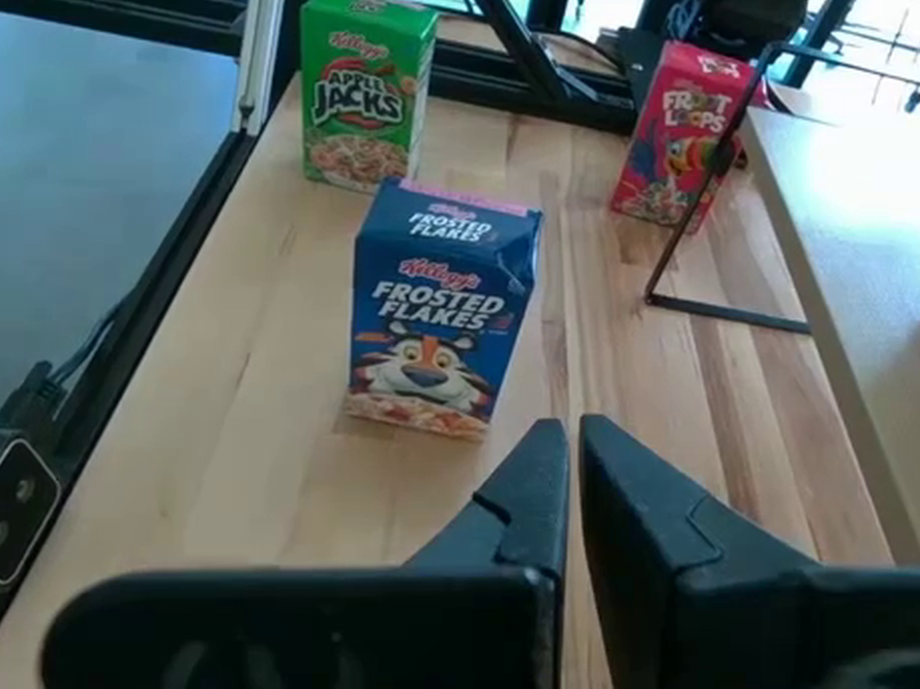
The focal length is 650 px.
Width of the blue cereal box near <445, 247> please. (Unit: cm) ~7.1 cm
How far is the red cereal box near <698, 79> to the green box near <369, 31> in cm? ~21.0 cm
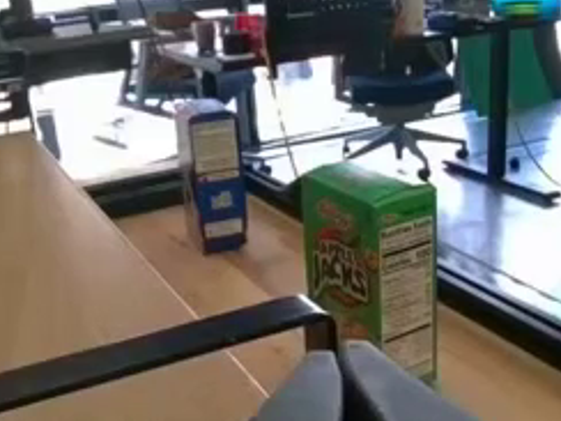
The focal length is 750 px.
Width of the blue box near <208, 150> please. (Unit: cm) ~5.0 cm
How far is the green box near <366, 210> to the blue box near <208, 150> in cm? ~28.4 cm
